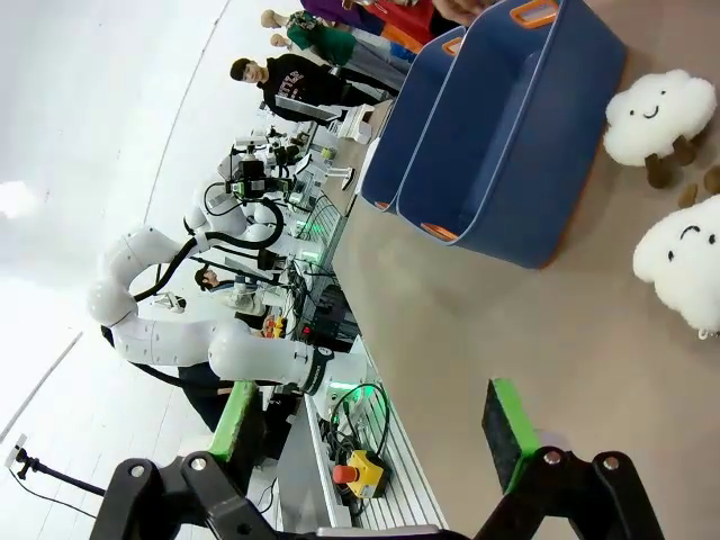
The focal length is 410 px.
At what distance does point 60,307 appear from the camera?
4003 millimetres

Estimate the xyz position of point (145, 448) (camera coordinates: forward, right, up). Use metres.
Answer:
(2.531, -1.595, -1.266)

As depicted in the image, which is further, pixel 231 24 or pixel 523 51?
pixel 231 24

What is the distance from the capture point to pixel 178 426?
290.5 cm

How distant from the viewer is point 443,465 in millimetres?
386

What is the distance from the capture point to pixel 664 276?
0.611 feet

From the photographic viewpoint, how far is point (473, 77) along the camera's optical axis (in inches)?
17.53

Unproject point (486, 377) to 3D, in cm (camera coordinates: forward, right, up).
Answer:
(37.2, 12.0, -9.7)

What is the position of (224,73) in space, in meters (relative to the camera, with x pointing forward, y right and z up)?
(4.445, -1.708, 2.532)

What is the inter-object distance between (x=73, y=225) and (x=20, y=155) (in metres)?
1.17

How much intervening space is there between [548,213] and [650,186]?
0.301 ft

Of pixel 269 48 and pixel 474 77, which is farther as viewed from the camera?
pixel 269 48

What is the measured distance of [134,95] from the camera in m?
4.03

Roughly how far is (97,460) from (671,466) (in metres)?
3.11

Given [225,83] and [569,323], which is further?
[225,83]

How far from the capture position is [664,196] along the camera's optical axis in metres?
0.23

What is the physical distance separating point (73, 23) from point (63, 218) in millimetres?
2492

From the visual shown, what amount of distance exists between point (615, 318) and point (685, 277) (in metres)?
0.09

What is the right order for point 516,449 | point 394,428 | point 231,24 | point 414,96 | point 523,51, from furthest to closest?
point 231,24, point 394,428, point 414,96, point 523,51, point 516,449

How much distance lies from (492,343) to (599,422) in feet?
0.51

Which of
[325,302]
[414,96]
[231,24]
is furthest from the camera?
[231,24]

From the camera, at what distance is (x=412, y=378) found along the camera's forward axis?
0.51m

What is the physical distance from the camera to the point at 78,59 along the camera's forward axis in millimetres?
3565
